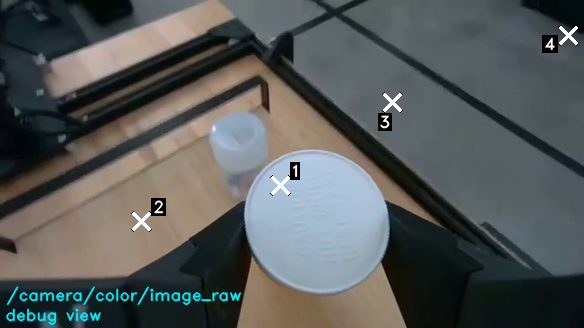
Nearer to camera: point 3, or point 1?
I'd say point 1.
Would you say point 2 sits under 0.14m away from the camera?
no
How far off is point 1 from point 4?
My estimate is 2.360m.
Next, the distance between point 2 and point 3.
roughly 1.300m
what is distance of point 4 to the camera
That's 1.684m.
